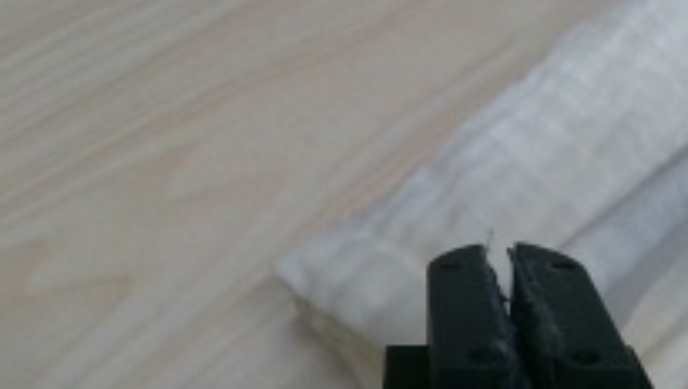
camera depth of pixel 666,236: 0.152 metres.
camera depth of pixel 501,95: 0.183 metres.
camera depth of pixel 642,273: 0.146 metres.
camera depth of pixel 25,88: 0.202 metres.
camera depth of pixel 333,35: 0.203 metres.
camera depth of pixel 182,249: 0.169 metres.
